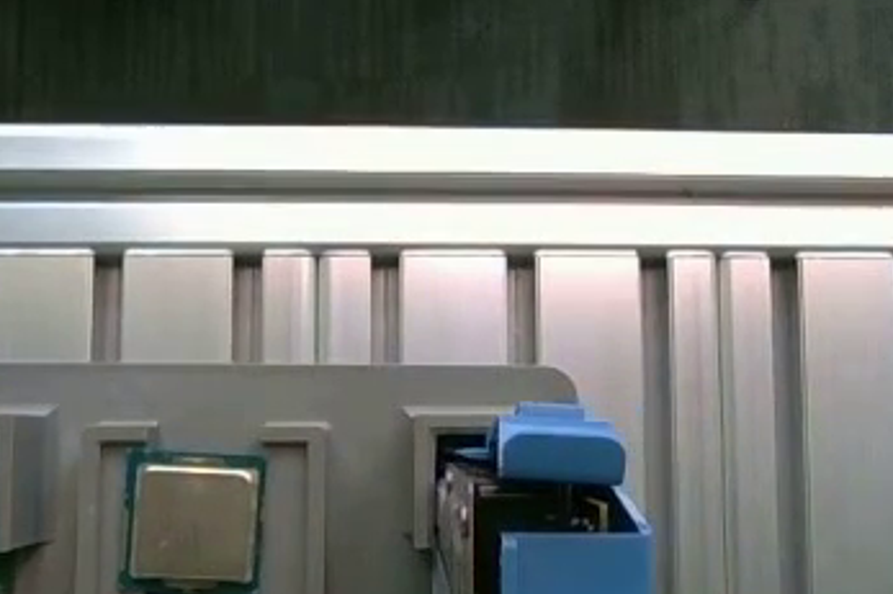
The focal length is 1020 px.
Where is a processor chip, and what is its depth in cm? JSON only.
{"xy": [194, 505], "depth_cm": 26.6}
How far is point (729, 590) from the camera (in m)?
0.296
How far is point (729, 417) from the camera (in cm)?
30.1
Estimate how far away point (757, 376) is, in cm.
30.1
